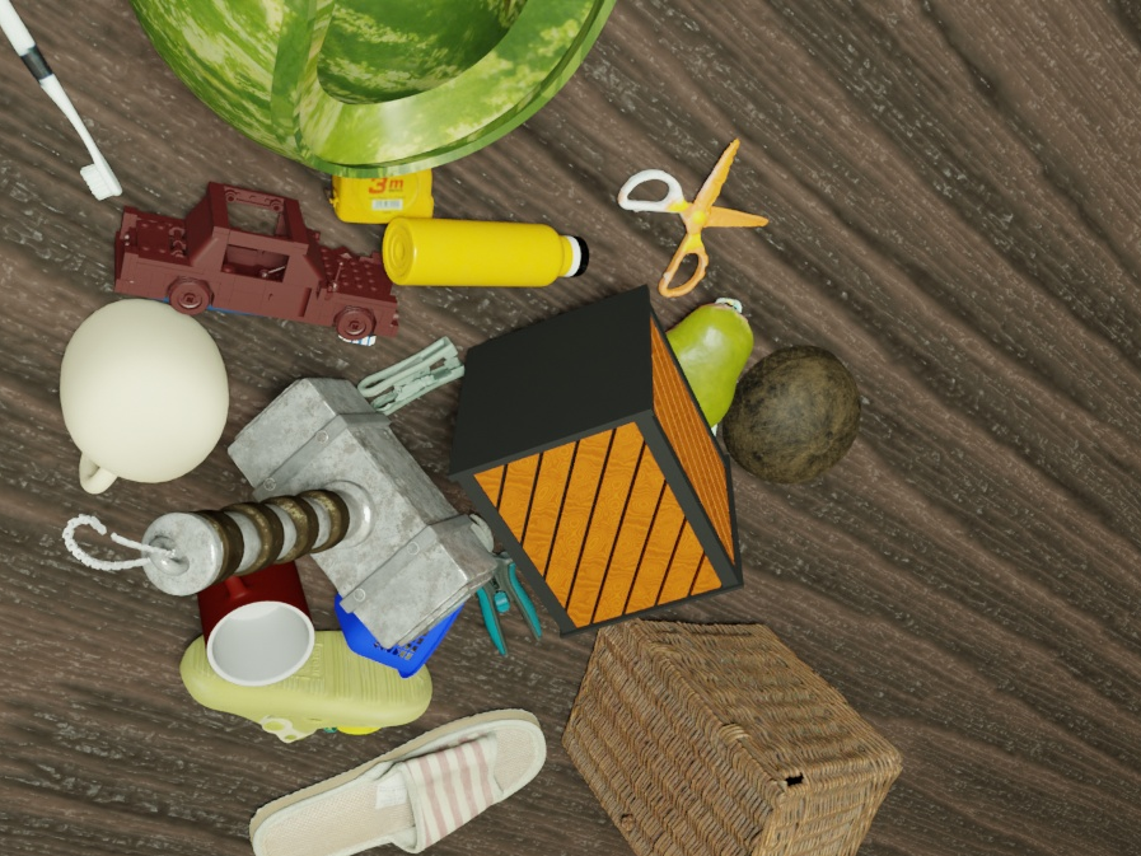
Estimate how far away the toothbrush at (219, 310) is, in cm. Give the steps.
Opposite edges: (155, 302), (376, 339)
Real size parallel to the image plane ≈ 14.7 cm
Size in the image = √((376 - 155)² + (339 - 302)²) = 224 px
Focal length ≈ 1170 px
Distance from the camera = focal length · real size / size in the image = 1170 · 14.7 / 224 = 76.8 cm
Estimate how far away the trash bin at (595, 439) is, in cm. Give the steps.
Opposite edges: (537, 320), (644, 613)
Real size parallel to the image plane ≈ 22.1 cm
Size in the image = √((644 - 537)² + (613 - 320)²) = 312 px
Distance from the camera = focal length · real size / size in the image = 1170 · 22.1 / 312 = 82.9 cm
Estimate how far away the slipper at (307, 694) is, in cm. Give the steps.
Opposite edges: (188, 693), (432, 680)
Real size parallel to the image plane ≈ 18.6 cm
Size in the image = √((432 - 188)² + (693 - 680)²) = 244 px
Distance from the camera = focal length · real size / size in the image = 1170 · 18.6 / 244 = 89.2 cm
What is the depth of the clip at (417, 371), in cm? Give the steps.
Opposite edges: (364, 398), (457, 348)
Real size parallel to the image plane ≈ 7.5 cm
Size in the image = √((457 - 364)² + (398 - 348)²) = 106 px
Distance from the camera = focal length · real size / size in the image = 1170 · 7.5 / 106 = 82.8 cm
